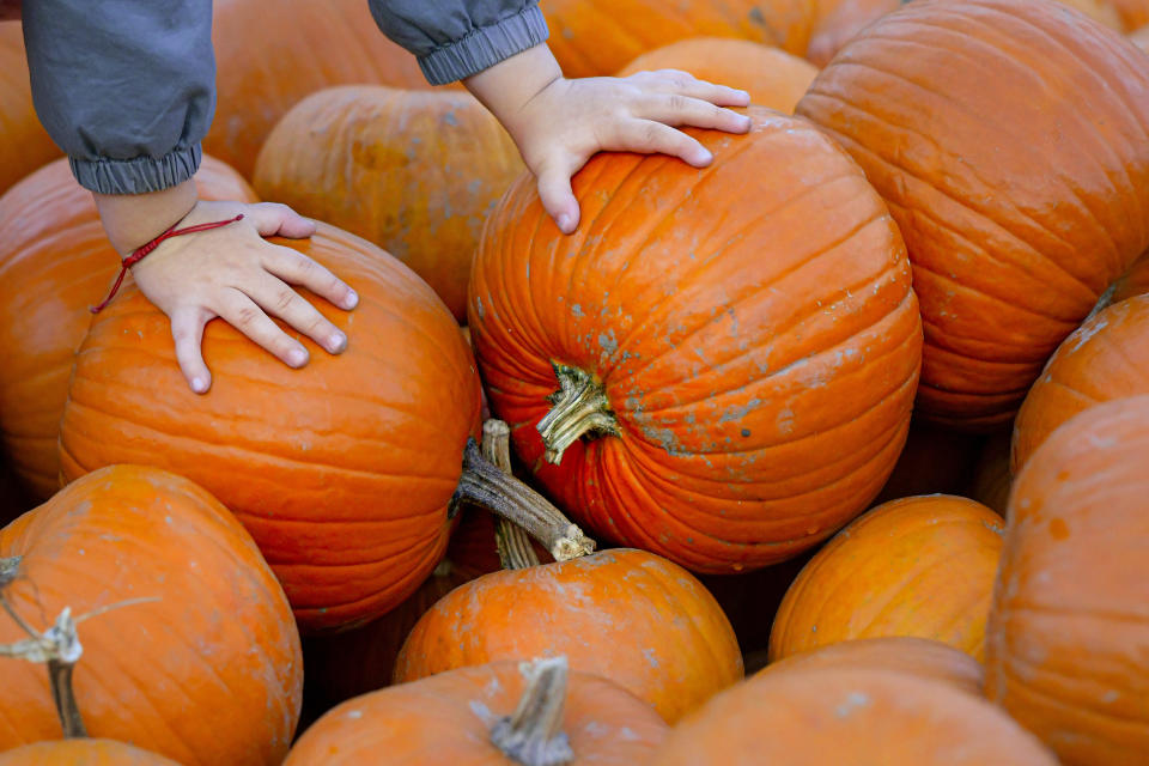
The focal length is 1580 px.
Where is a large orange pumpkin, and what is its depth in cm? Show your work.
Pixel: (706, 345)
Edge pixels: (469, 316), (915, 370)
Size in pixels = sqrt((915 - 469)^2 + (370 - 316)^2) = 449 px
True size: about 21.4 cm
Distance = focal length * true size / size in pixels = 1580 * 21.4 / 449 = 75.3 cm
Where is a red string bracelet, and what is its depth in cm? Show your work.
Pixel: (152, 247)
Edge pixels: (89, 309), (242, 213)
Size in pixels = sqrt((242 - 89)^2 + (309 - 213)^2) = 181 px
True size: about 8.8 cm
Distance = focal length * true size / size in pixels = 1580 * 8.8 / 181 = 76.8 cm
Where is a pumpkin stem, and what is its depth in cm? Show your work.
Pixel: (503, 527)
Edge pixels: (492, 418), (518, 569)
Size in pixels = sqrt((518 - 492)^2 + (569 - 418)^2) = 153 px
True size: about 7.9 cm
Distance = focal length * true size / size in pixels = 1580 * 7.9 / 153 = 81.6 cm
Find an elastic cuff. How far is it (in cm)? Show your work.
Pixel: (137, 171)
Edge pixels: (76, 178), (199, 165)
Size in pixels = sqrt((199 - 76)^2 + (178 - 165)^2) = 124 px
True size: about 5.9 cm
Distance = focal length * true size / size in pixels = 1580 * 5.9 / 124 = 75.2 cm
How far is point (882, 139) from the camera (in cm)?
82.5
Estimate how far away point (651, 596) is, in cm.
74.5
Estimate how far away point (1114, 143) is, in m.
0.80
